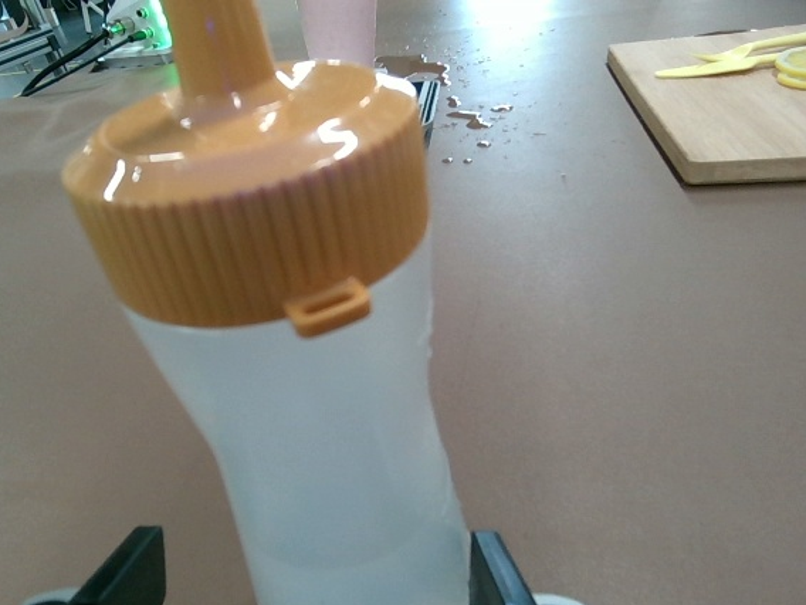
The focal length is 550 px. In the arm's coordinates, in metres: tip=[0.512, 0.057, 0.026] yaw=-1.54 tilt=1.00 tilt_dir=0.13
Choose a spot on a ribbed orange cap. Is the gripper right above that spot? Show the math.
Ribbed orange cap: at (254, 192)
Going straight down, the gripper lands at: (340, 595)
Offset right in the picture: about 0.018 m (as if seen from straight overhead; perspective puts the point's pixel left of the landing spot)
Offset up in the picture: about -0.032 m (as if seen from straight overhead; perspective puts the point's pixel above the landing spot)
Picture right, in the arm's axes = (cos(yaw), sin(yaw)) = (cos(-1.54), sin(-1.54)) = (0.031, -1.000)
Picture up, in the arm's axes = (-sin(yaw), cos(yaw)) = (1.000, 0.031)
Move = offset right * picture right + offset up * picture up = 0.018 * (0.031, -1.000) + (-0.032) * (1.000, 0.031) = (-0.031, -0.019) m
Target = tip + move = (0.512, 0.057) + (-0.031, -0.019) = (0.481, 0.038) m
Distance to move = sqrt((-0.031)^2 + (-0.019)^2) = 0.036 m
Lined up (within 0.02 m)? 0.036 >= 0.02, so no
